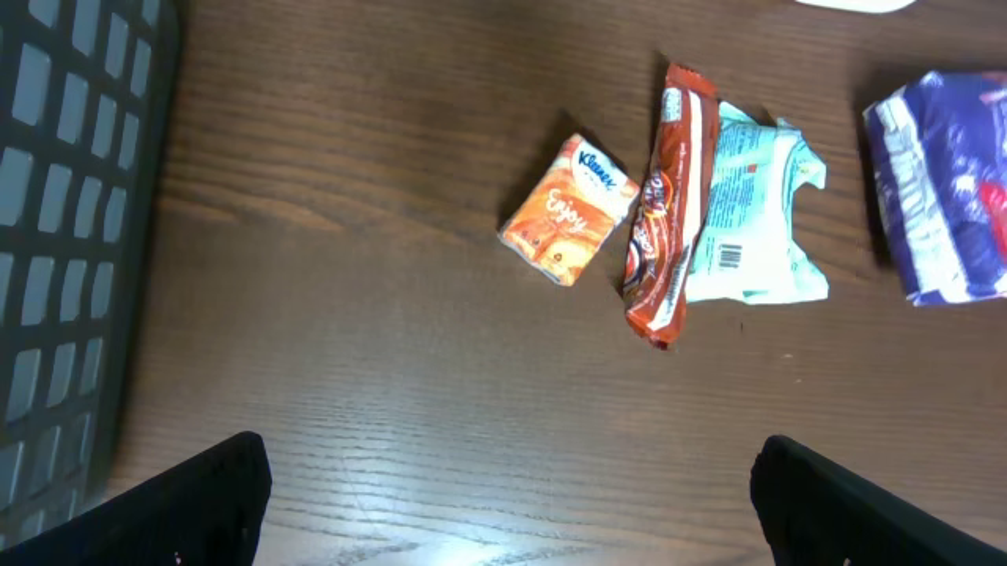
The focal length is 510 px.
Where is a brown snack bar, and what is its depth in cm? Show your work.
Pixel: (677, 187)
Opposite edges: (646, 337), (697, 74)
Span in pixels = sqrt((697 - 646)^2 + (337 - 74)^2) = 268 px
Real span: about 16.2 cm
Distance = focal length * real span / span in pixels = 510 * 16.2 / 268 = 30.8 cm
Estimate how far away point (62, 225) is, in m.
0.199
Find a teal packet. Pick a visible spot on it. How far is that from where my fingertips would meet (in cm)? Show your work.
Where the fingertips would meet: at (502, 464), depth: about 9.5 cm
Teal packet: at (752, 268), depth: about 29.4 cm
Ahead = object depth - fingertip depth = 29.4 - 9.5 = 19.9 cm
Right of the fingertips: about 14.2 cm
Down from the fingertips: about -4.3 cm
Distance = sqrt(ahead^2 + right^2 + down^2) = sqrt(19.9^2 + 14.2^2 + (-4.3)^2) = 24.8 cm
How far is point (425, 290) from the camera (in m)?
0.308
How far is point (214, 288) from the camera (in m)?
0.293
